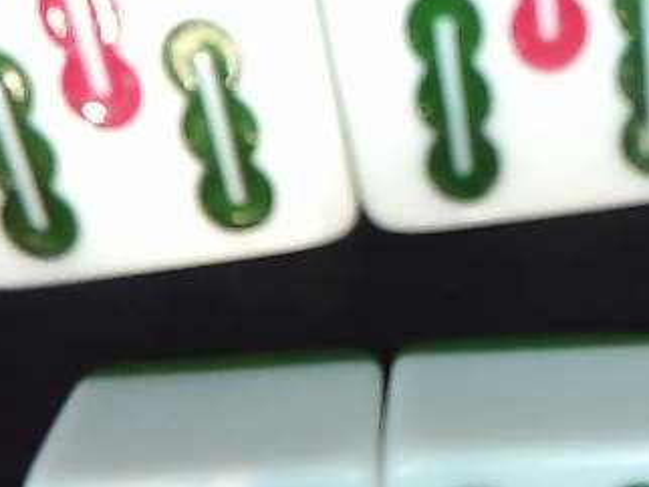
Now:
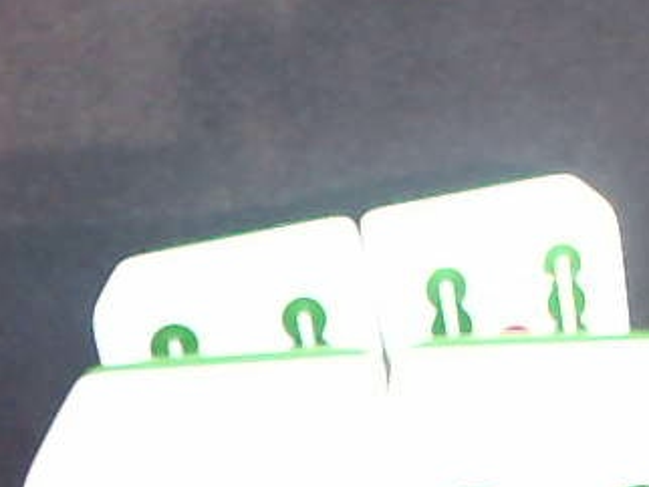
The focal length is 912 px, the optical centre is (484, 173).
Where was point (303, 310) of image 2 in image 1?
out of view
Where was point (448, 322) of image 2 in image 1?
out of view
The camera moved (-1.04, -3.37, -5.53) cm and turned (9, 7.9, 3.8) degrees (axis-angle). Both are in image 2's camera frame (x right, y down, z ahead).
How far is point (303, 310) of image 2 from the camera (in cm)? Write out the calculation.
Match in image 1: out of view, so can't triangulate
Depth ~ 11.5 cm
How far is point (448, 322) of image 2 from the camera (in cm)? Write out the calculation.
Match in image 1: out of view, so can't triangulate
Depth ~ 11.9 cm
